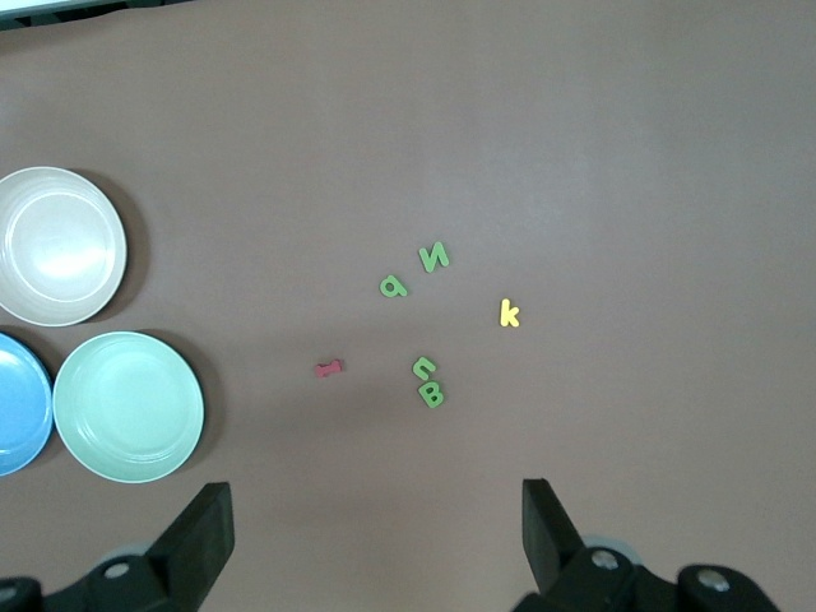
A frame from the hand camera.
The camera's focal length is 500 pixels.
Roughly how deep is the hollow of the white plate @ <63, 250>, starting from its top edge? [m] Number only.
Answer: 0.014
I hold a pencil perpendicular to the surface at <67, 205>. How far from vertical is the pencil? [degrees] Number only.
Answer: 1
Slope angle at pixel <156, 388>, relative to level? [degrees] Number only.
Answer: 1
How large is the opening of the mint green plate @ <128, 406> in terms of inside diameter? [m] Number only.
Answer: 0.184
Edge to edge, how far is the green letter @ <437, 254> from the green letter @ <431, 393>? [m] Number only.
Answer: 0.137
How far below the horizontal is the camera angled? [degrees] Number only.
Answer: 83
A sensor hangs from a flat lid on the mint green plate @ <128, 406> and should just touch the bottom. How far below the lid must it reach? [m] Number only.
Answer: 0.020
